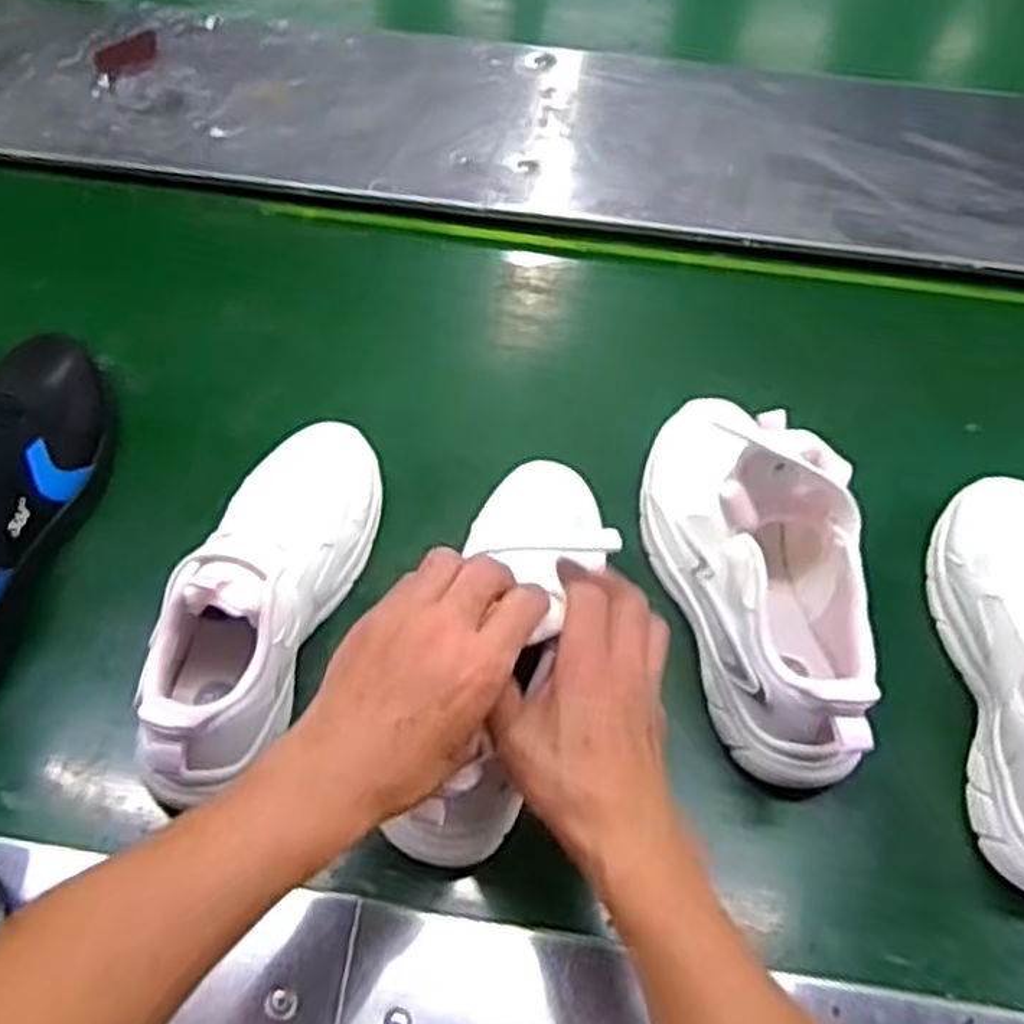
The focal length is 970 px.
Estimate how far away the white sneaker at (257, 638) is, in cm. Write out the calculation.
Edges: (347, 423), (160, 804)
Real size parallel to the image plane ≈ 26.3 cm
Size in pixels = √((347 − 160)² + (804 − 423)²) = 424 px
Distance from the camera = focal length × real size ÷ size in pixels = 970 × 26.3 ÷ 424 = 60.2 cm
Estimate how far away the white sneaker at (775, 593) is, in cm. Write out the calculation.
Edges: (730, 400), (775, 788)
Real size parallel to the image plane ≈ 24.9 cm
Size in pixels = √((775 − 730)² + (788 − 400)²) = 391 px
Distance from the camera = focal length × real size ÷ size in pixels = 970 × 24.9 ÷ 391 = 61.8 cm
